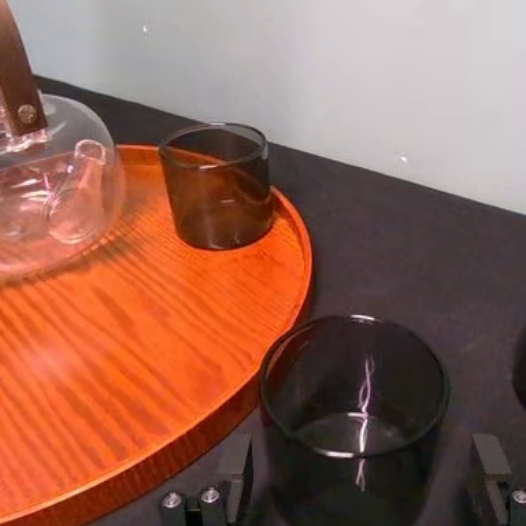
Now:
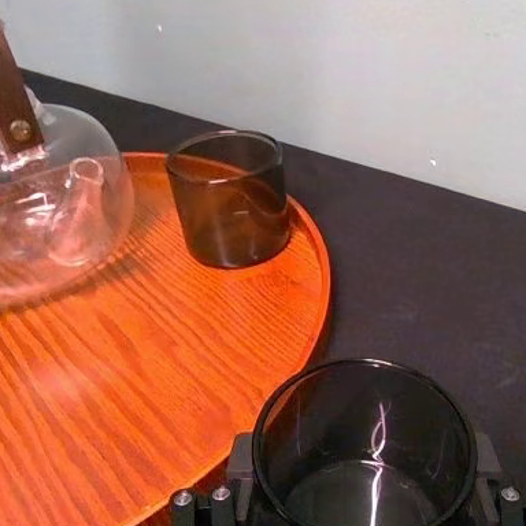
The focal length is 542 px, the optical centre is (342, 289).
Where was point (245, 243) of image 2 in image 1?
[231, 227]
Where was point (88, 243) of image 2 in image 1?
[86, 222]
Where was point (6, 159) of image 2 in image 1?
[11, 141]
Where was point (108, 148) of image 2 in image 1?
[104, 138]
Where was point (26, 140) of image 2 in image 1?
[32, 123]
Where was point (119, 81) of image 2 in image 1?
[102, 79]
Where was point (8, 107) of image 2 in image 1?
[17, 92]
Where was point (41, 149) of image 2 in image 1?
[44, 134]
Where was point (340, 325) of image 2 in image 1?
[320, 299]
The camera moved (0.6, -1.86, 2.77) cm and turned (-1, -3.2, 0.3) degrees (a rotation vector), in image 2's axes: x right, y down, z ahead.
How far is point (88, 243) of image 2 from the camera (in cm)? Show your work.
Match in image 1: (86, 222)
Lens distortion: small
Without the rotation = (86, 222) rotated by (1, 3.2, -0.3) degrees = (121, 215)
Parallax in x = 121 − 88 = 33 px
Pixels from centre = 121 − 342 = -221 px
Depth = (focal length × move right − pixels from centre × move ahead) / parallax = (542 × 0.6 − (-221) × 2.77) / 33 = (325.2 − (-612.17)) / 33 = 937.37 / 33 = 28.4 cm
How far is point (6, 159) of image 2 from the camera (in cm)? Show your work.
Match in image 1: (11, 141)
Lens distortion: small
Without the rotation = (11, 141) rotated by (1, 3.2, -0.3) degrees = (49, 137)
Parallax in x = 49 − 6 = 43 px
Pixels from centre = 49 − 342 = -293 px
Depth = (focal length × move right − pixels from centre × move ahead) / parallax = (542 × 0.6 − (-293) × 2.77) / 43 = (325.2 − (-811.61)) / 43 = 1136.81 / 43 = 26.4 cm
